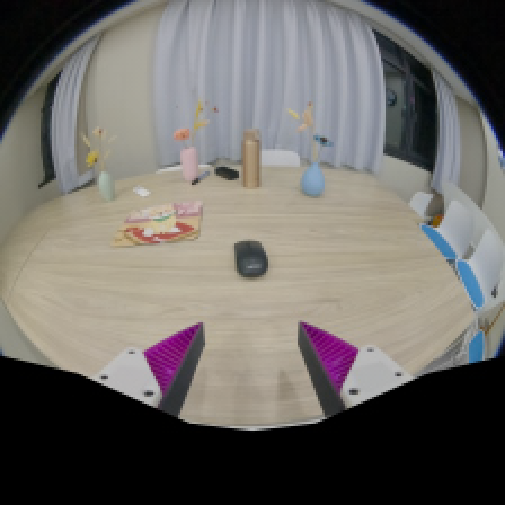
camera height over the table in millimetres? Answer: 272 mm.
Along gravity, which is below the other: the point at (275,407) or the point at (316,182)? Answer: The point at (275,407).
